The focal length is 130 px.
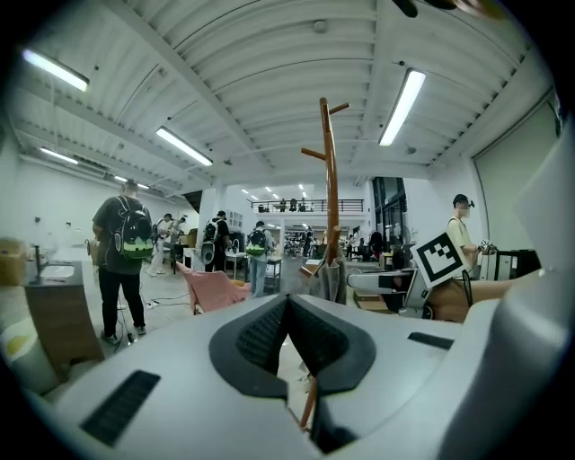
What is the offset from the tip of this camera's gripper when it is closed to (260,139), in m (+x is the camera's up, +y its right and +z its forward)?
(1.744, -0.500, 2.169)

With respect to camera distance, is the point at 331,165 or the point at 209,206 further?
the point at 209,206

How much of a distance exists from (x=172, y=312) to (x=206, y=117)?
125.05 inches

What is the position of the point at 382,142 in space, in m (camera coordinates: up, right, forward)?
(1.299, 1.424, 1.587)

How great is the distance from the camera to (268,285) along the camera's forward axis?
3088 mm

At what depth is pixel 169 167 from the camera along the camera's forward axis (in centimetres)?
287.8

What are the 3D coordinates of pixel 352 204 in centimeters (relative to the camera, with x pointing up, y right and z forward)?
(110.9, 295.0, 572.7)

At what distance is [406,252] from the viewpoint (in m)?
2.59

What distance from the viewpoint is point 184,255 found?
3597 mm

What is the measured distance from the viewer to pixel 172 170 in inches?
119.88

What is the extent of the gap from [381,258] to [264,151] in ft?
15.73

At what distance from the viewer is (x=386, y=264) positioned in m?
3.63

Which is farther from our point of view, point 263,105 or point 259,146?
point 259,146

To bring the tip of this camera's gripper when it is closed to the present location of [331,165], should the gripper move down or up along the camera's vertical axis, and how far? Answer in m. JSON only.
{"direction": "up", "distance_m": 0.254}

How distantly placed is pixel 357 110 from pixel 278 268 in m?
3.40

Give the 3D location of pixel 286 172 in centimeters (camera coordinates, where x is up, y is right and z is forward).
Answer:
(143.3, -2.4, 332.3)

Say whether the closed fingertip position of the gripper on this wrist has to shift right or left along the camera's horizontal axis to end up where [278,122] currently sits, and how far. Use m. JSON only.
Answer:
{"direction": "left", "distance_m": 0.153}

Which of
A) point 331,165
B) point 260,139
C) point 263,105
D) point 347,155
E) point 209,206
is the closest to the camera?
point 331,165

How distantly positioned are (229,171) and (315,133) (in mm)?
2553

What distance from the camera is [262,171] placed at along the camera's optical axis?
11.191 ft

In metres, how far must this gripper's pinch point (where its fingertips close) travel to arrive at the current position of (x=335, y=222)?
0.31

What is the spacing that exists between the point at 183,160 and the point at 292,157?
2719 millimetres

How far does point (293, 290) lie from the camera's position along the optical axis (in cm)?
308.4

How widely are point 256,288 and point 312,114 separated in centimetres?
321.3

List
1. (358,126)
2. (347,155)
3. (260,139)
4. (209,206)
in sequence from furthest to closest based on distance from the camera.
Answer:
(209,206)
(347,155)
(260,139)
(358,126)

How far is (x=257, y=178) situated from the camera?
3472 mm

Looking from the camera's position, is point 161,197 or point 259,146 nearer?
point 259,146
